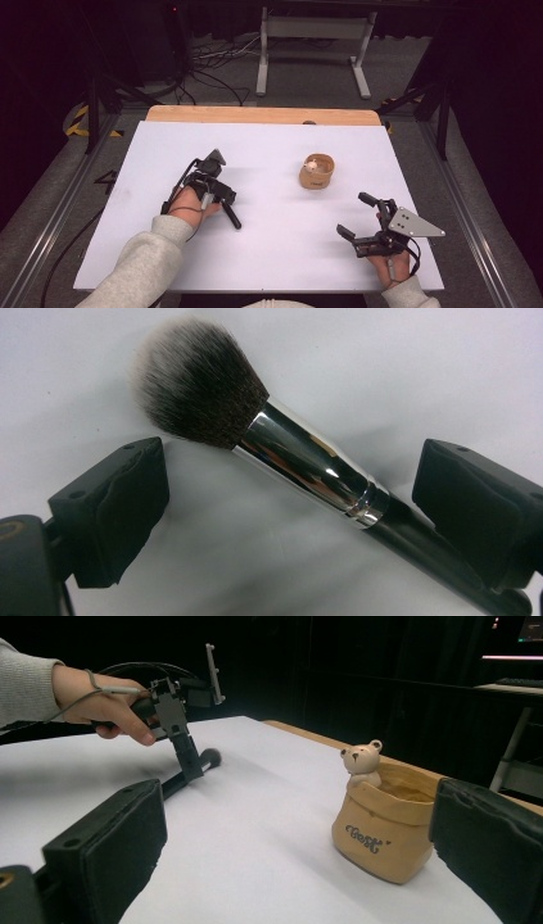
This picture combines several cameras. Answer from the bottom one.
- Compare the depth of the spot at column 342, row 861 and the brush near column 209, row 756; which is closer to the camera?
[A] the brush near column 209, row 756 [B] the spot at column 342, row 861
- [B] the spot at column 342, row 861
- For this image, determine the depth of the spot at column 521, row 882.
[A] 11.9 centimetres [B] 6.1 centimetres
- [B] 6.1 centimetres
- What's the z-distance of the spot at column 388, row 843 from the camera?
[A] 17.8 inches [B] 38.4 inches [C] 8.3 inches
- [C] 8.3 inches
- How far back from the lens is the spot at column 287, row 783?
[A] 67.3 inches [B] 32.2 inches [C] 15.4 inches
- [C] 15.4 inches
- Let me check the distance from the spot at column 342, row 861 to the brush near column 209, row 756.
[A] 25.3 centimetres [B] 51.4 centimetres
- [A] 25.3 centimetres
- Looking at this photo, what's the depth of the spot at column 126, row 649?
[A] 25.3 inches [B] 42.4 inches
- [B] 42.4 inches
